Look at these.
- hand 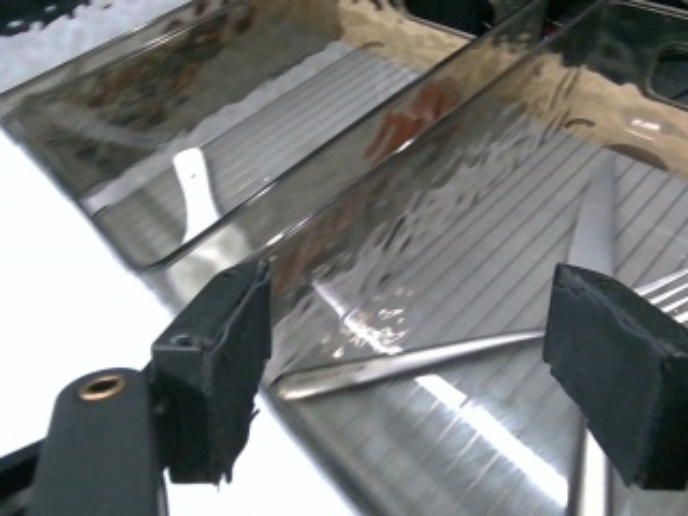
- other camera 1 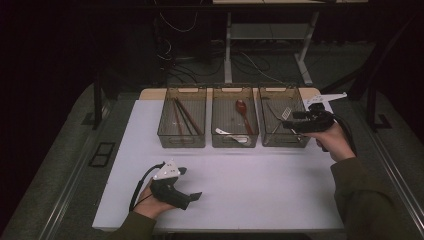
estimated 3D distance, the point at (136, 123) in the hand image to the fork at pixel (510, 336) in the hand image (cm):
25
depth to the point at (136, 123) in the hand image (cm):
29
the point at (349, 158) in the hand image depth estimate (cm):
20
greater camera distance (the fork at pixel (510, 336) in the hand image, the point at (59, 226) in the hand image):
point at (59, 226) in the hand image
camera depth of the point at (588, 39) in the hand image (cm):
25
